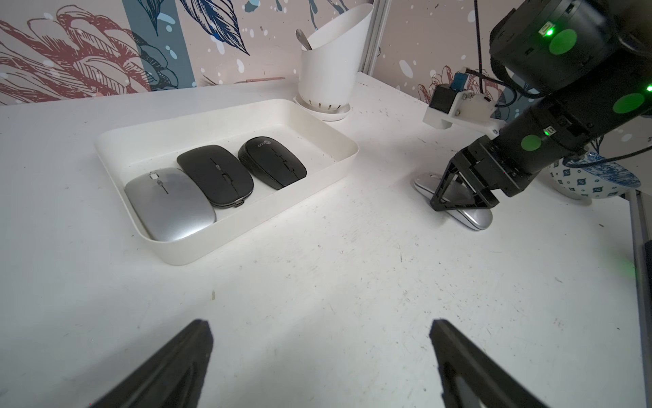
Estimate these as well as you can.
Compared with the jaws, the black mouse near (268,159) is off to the left.
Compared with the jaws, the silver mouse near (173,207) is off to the left.
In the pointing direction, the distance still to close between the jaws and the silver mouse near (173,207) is 12.9 centimetres.
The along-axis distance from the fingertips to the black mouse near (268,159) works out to 22.5 centimetres.
